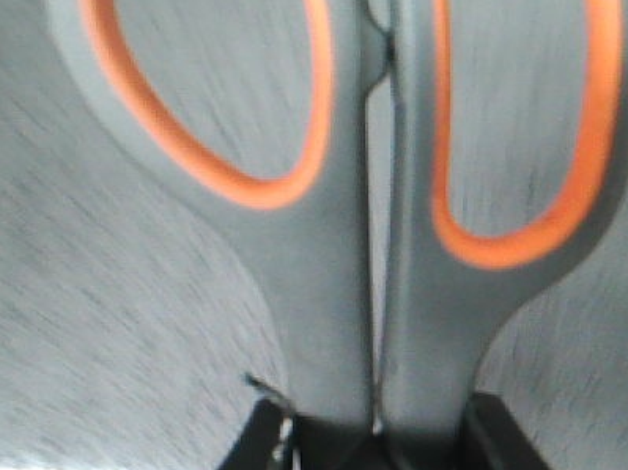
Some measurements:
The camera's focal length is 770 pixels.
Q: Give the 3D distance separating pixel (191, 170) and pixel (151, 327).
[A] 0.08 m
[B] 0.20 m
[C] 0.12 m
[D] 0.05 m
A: B
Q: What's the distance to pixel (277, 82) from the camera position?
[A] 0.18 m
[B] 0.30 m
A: B
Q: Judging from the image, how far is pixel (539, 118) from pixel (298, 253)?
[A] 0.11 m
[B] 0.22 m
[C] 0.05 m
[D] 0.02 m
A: B
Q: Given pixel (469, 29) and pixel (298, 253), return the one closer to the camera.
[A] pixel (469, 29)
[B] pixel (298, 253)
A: B
